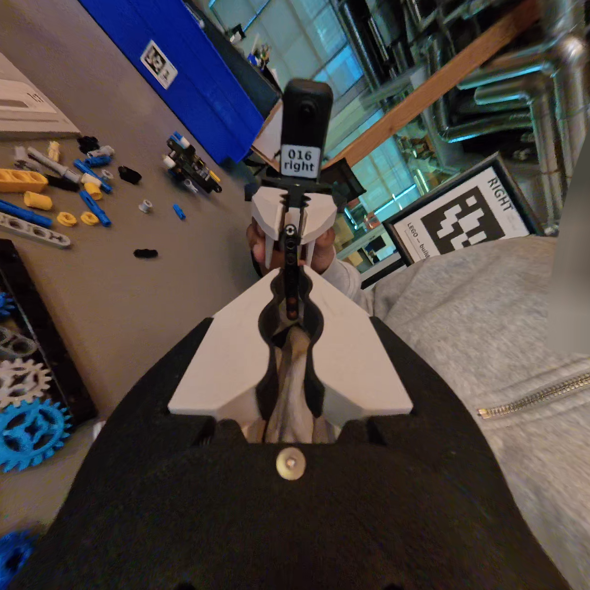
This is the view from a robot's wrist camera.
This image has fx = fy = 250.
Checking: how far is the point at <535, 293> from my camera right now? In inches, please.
8.7 inches

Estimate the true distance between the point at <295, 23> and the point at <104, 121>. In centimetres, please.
698.6 centimetres

